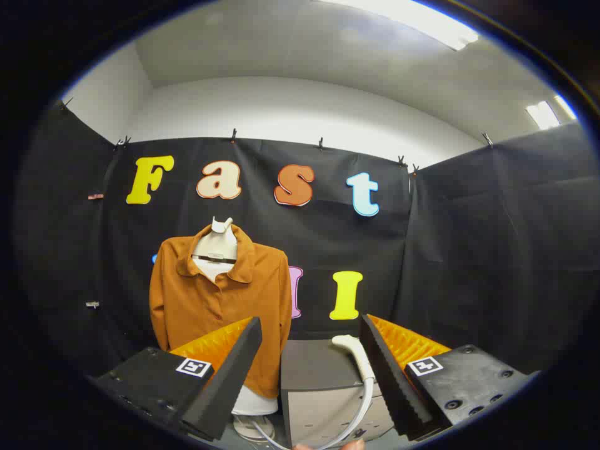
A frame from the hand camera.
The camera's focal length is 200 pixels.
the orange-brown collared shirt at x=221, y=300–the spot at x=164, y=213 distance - 68 cm
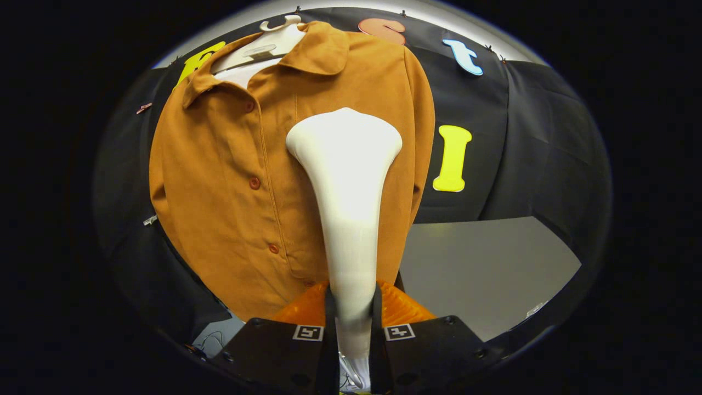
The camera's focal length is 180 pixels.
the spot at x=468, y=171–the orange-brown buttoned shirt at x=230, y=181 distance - 86 cm
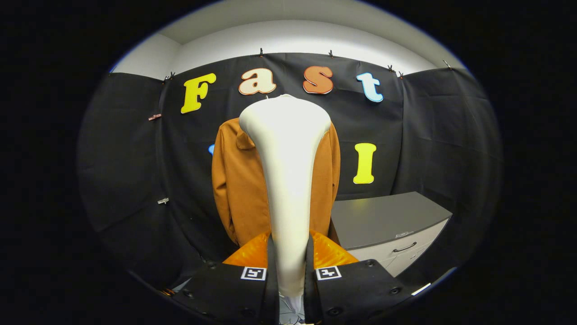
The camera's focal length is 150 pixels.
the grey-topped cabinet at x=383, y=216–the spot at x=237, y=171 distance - 54 cm
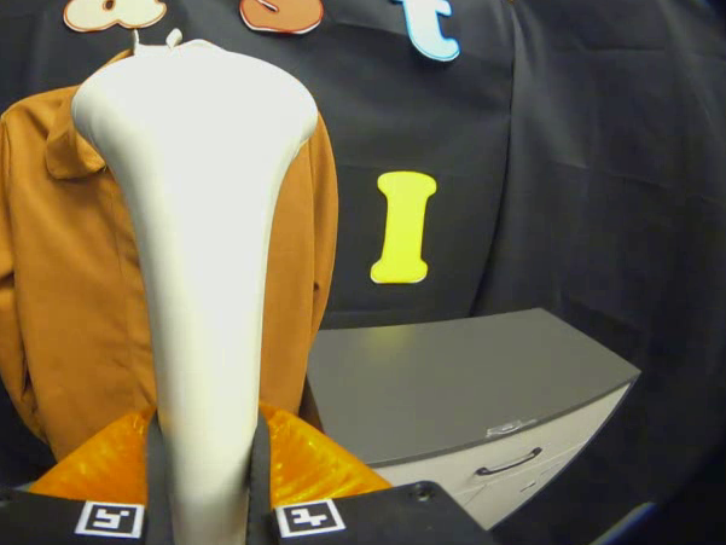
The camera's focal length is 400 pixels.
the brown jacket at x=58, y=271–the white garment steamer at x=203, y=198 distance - 35 cm
